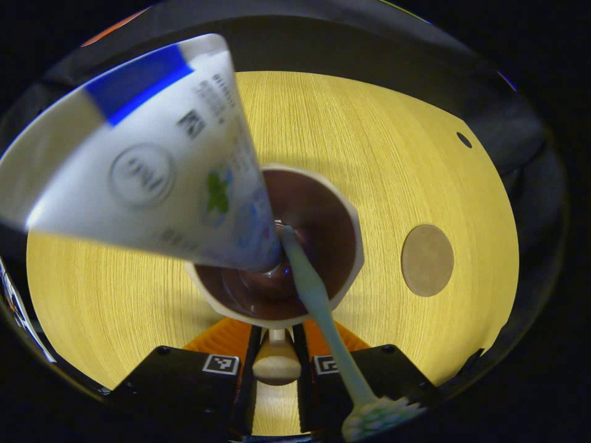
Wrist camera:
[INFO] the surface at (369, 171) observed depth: 267 mm
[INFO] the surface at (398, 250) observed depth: 232 mm
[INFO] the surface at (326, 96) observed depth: 316 mm
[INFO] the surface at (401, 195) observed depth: 262 mm
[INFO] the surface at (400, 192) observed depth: 264 mm
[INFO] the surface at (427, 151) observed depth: 319 mm
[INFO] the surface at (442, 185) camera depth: 291 mm
